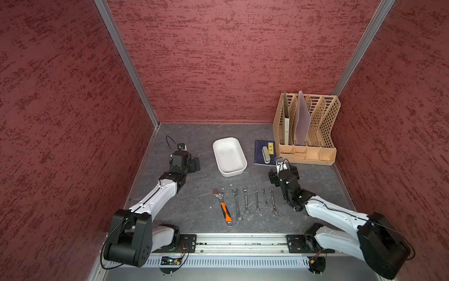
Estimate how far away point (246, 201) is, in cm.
87.6
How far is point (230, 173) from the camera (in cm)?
90.7
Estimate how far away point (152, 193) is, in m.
0.524
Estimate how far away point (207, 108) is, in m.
1.164
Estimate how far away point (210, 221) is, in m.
0.817
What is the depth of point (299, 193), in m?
0.666
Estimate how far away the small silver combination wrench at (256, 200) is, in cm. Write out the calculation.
Real span ≈ 10.3 cm
Edges: (256, 189), (257, 210)
Apparent span = sqrt((257 - 256)^2 + (210 - 189)^2) = 21 px
Focal length ≈ 170 px
Distance = focal length * real span / apparent span = 170 * 10.3 / 21 = 83.4 cm
